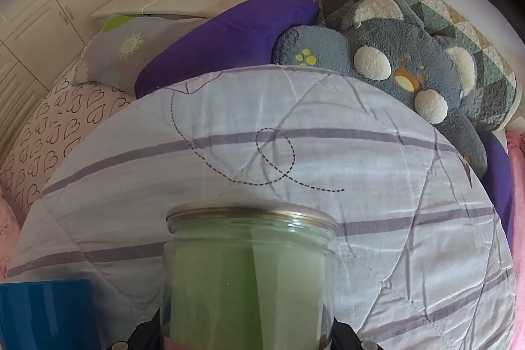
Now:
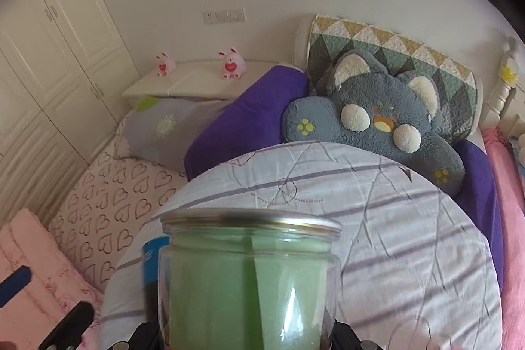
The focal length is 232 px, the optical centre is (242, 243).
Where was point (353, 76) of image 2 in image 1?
[379, 18]
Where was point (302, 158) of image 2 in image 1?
[312, 95]
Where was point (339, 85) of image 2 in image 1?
[359, 22]
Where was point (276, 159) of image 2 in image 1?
[263, 89]
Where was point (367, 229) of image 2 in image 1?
[409, 265]
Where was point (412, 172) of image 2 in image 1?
[470, 171]
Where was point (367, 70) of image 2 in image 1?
[399, 17]
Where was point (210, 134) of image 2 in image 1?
[174, 51]
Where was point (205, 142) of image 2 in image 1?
[165, 61]
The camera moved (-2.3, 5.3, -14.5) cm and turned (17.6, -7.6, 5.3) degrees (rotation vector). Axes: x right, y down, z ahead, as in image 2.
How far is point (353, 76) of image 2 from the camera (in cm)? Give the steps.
Same point in image 1: (379, 18)
Lens distortion: too large to triangulate
Estimated depth ≈ 53.0 cm
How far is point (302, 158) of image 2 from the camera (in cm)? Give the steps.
Same point in image 1: (312, 95)
Lens distortion: too large to triangulate
Estimated depth ≈ 29.5 cm
